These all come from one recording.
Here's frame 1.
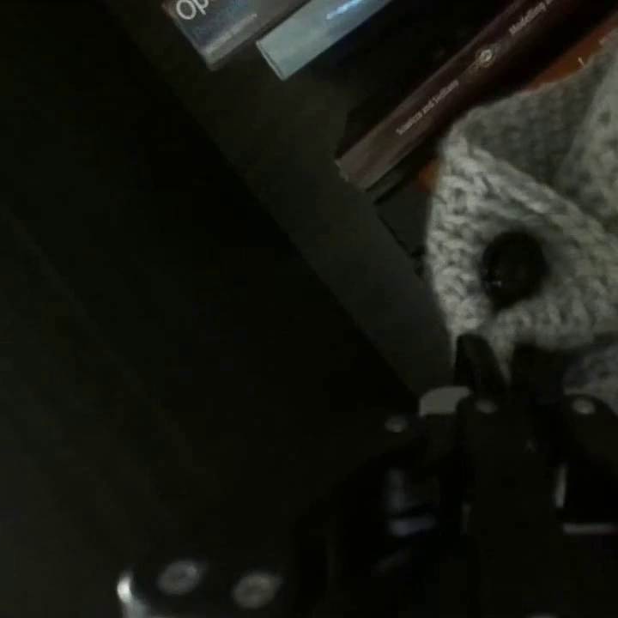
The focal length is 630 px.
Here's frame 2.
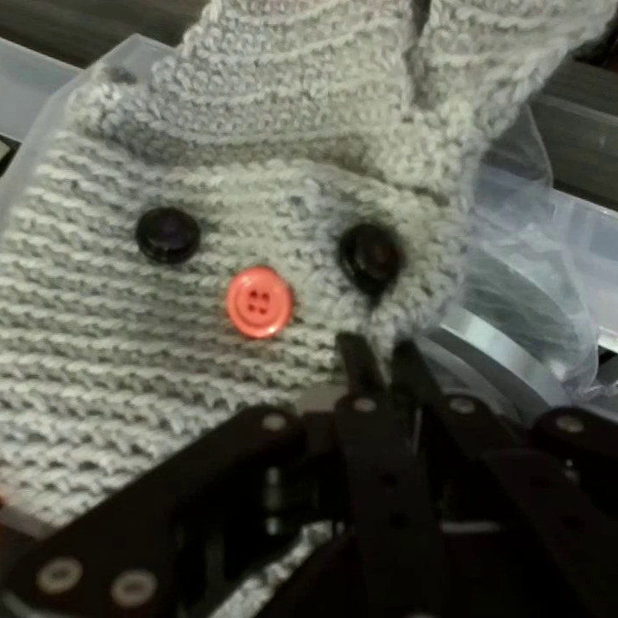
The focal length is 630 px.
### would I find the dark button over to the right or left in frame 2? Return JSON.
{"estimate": "left"}

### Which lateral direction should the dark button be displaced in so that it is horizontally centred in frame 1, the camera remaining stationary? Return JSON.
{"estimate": "left"}

